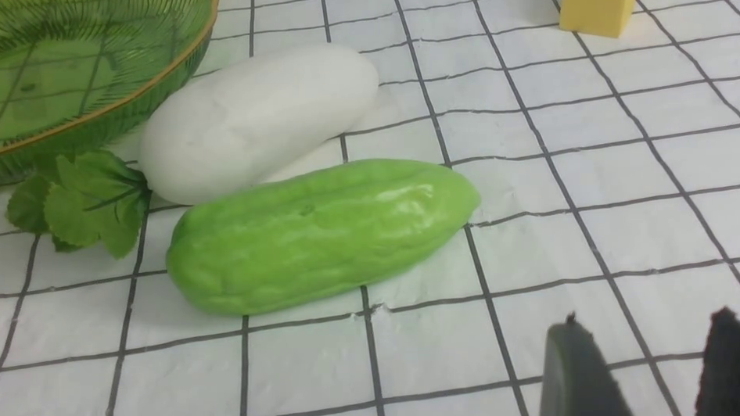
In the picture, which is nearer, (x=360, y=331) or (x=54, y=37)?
(x=360, y=331)

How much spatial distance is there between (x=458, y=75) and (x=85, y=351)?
0.24m

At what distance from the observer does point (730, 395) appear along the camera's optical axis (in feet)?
0.33

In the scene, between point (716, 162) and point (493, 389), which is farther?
point (716, 162)

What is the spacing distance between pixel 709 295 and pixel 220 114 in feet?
0.69

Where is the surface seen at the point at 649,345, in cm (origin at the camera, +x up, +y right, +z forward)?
(-4.9, 10.0, 25.6)

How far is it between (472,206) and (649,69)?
15.8 cm

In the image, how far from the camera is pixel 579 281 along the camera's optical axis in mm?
281

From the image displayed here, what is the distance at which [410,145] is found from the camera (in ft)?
1.17

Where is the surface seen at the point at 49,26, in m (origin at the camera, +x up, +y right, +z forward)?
(0.121, -0.213, 0.474)

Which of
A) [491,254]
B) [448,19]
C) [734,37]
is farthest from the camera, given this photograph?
[448,19]

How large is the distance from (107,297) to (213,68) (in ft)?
0.59

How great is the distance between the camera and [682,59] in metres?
0.39

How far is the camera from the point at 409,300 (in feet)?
0.93

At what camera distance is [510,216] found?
1.022 ft

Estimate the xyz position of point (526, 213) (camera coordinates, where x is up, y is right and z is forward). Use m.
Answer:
(-0.002, 0.069, 0.312)

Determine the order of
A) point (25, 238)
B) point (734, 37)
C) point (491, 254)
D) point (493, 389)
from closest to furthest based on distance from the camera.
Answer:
point (493, 389) → point (491, 254) → point (25, 238) → point (734, 37)

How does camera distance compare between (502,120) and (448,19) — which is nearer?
(502,120)

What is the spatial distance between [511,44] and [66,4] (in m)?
0.30

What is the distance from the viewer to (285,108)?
32.3 cm

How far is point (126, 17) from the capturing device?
1.561ft

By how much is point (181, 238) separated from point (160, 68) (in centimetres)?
18.9

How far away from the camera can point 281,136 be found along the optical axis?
12.78 inches
